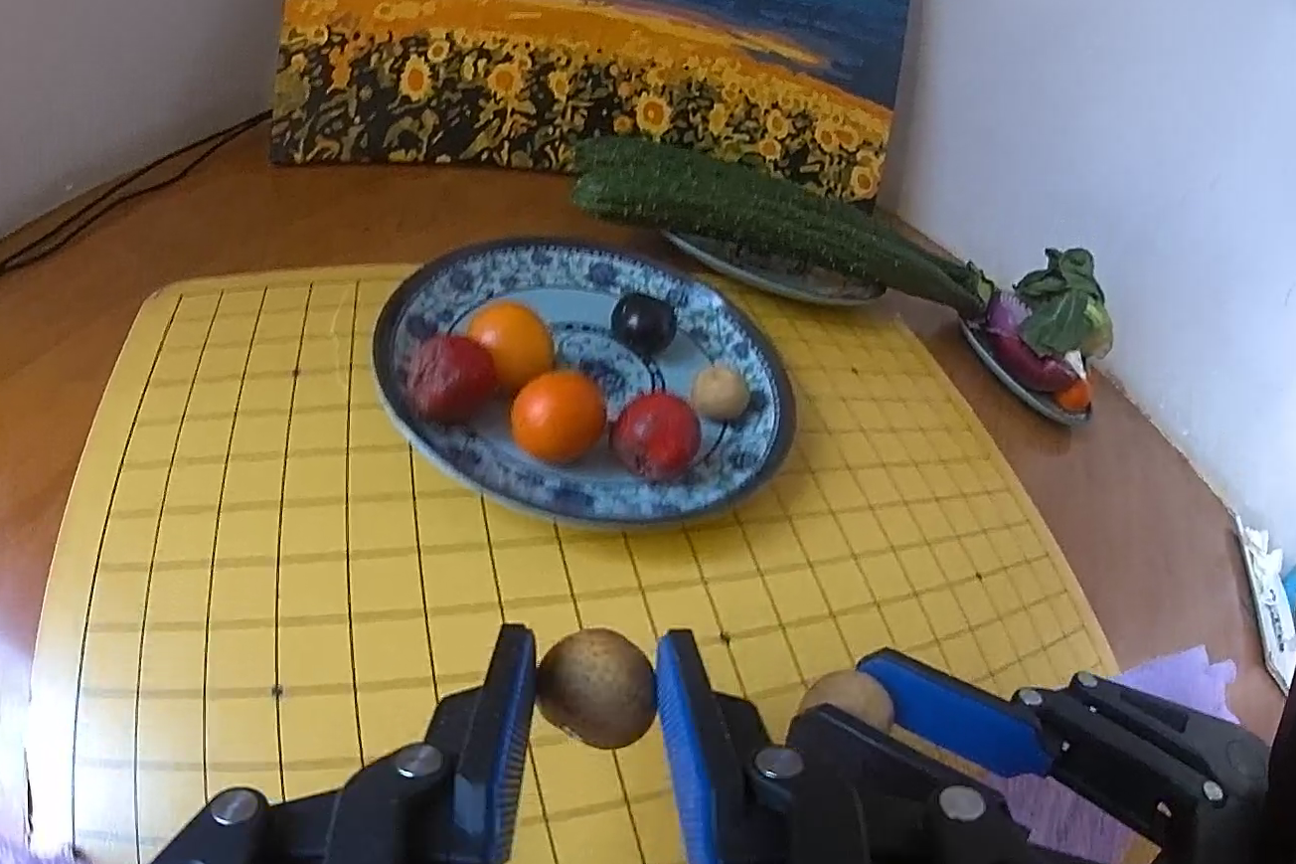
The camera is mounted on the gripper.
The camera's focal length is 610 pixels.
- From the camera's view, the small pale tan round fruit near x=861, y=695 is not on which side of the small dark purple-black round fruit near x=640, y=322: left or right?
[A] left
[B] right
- A
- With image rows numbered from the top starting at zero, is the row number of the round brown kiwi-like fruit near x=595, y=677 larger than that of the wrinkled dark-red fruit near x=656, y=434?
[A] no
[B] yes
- B
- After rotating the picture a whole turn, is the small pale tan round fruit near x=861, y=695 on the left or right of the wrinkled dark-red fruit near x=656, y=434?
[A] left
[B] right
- B
